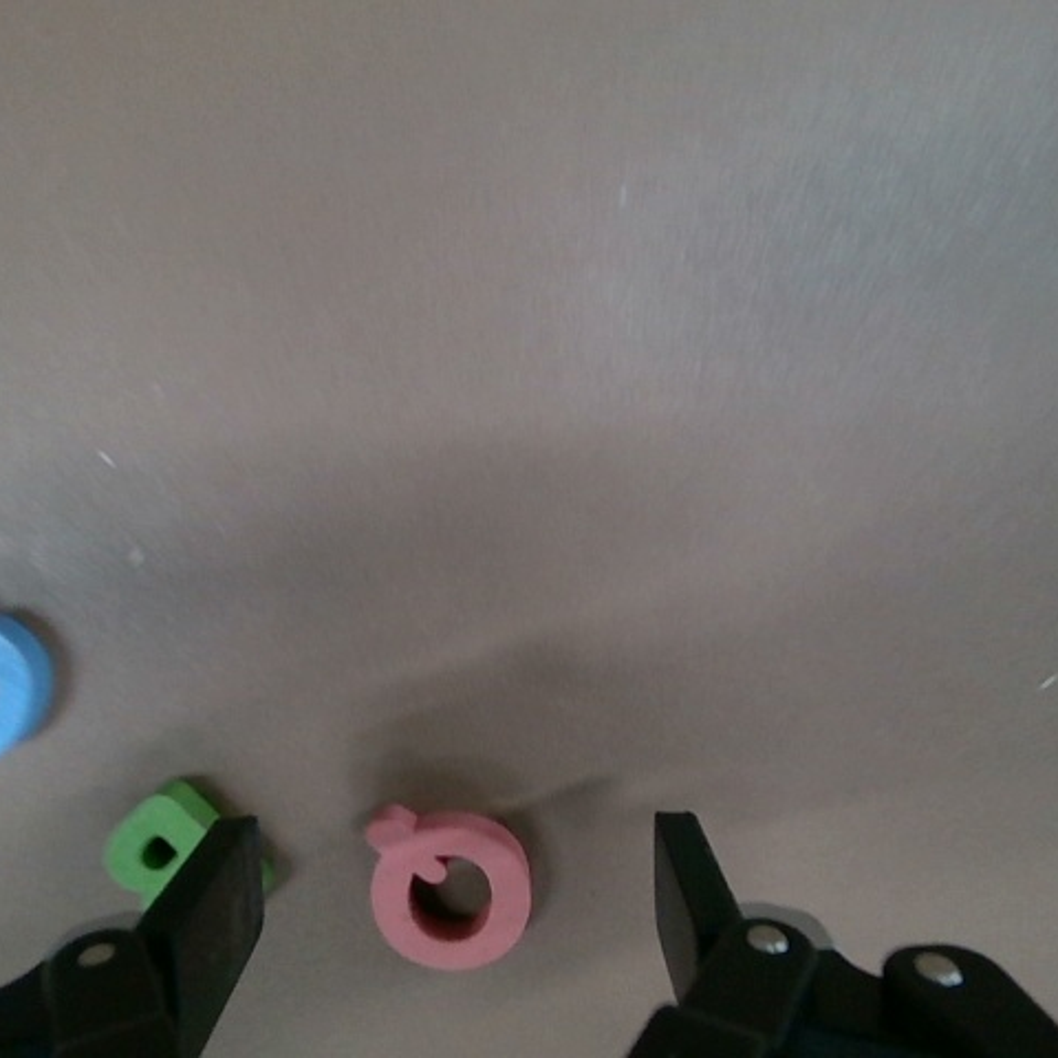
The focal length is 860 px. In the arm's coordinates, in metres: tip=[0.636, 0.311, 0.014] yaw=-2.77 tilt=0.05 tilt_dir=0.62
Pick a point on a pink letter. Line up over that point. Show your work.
Pink letter: pixel (444, 884)
Going straight down, the gripper lands at: (460, 823)
Gap right in the image ≈ -0.005 m
Gap up in the image ≈ -0.017 m
Image right, in the arm's axes = (cos(yaw), sin(yaw)) = (cos(-2.77), sin(-2.77)) = (-0.932, -0.363)
Image up, in the arm's axes = (-sin(yaw), cos(yaw)) = (0.363, -0.932)
Move = gap right · image right + gap up · image up = -0.005 · (-0.932, -0.363) + (-0.017) · (0.363, -0.932) = (-0.002, 0.018) m
Goal = tip + move = (0.636, 0.311) + (-0.002, 0.018) = (0.634, 0.329) m
Distance to move = √((-0.002)² + 0.018²) = 0.018 m
Already lined up (within 0.02 m)? 0.018 < 0.02, so yes
